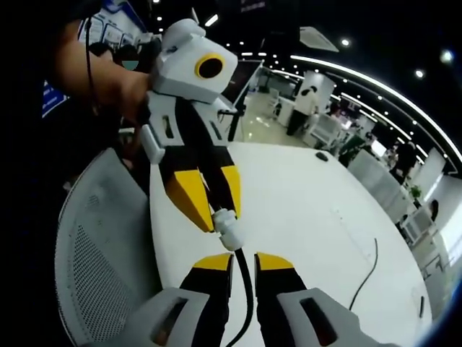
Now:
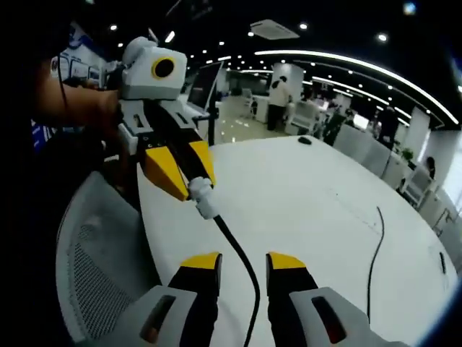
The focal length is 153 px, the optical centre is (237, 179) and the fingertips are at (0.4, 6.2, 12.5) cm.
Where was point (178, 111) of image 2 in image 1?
[212, 120]
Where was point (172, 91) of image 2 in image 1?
[211, 94]
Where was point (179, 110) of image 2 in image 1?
[213, 117]
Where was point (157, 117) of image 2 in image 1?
[189, 124]
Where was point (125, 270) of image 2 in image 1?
[126, 255]
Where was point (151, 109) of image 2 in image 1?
[184, 112]
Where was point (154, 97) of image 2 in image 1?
[190, 97]
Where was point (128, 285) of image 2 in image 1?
[128, 271]
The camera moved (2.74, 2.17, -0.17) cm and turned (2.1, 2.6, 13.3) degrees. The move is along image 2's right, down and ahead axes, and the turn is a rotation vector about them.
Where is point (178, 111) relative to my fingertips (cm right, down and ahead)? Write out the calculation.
Match in image 1: (212, 120)
Lens distortion: too large to triangulate
Depth by eye ≈ 15.9 cm
Right of the camera ≈ -7.0 cm
Down from the camera ≈ -8.0 cm
From the fingertips = (right, down, depth) − fingertips = (-7.0, -8.0, 15.9) − (0.4, 6.2, 12.5) = (-7.4, -14.2, 3.4) cm
If I closed now, would that point be between the fingertips? no
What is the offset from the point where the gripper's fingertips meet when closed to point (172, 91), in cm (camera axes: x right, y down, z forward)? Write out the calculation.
Match in image 1: (211, 94)
Lens distortion: too large to triangulate
Depth by eye ≈ 15.3 cm
Right of the camera ≈ -8.0 cm
Down from the camera ≈ -10.8 cm
From the fingertips = (right, down, depth) − fingertips = (-8.0, -10.8, 15.3) − (0.4, 6.2, 12.5) = (-8.4, -17.0, 2.8) cm
If I closed now, would that point be between the fingertips? no
